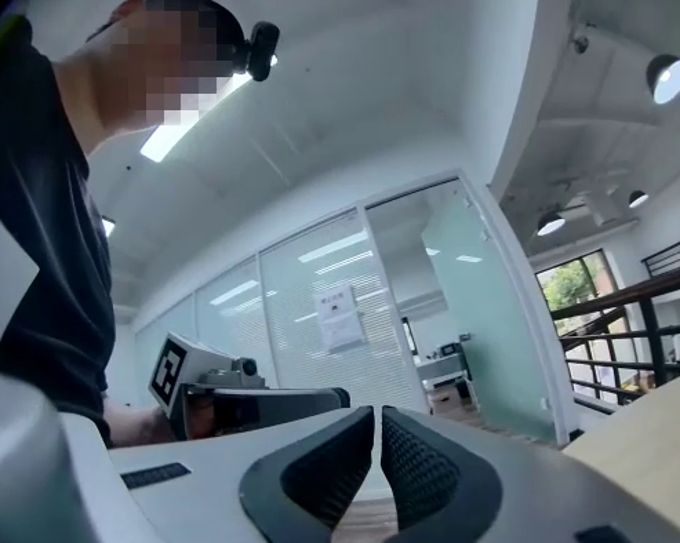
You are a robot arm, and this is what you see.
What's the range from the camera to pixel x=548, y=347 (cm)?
~93.1 cm.
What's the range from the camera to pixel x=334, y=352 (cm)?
~153.7 cm.
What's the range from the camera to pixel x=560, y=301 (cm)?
~375.1 cm.
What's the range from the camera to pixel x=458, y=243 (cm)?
~175.8 cm.
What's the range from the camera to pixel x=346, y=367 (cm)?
~146.9 cm.
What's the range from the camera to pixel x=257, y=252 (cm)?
~211.5 cm.
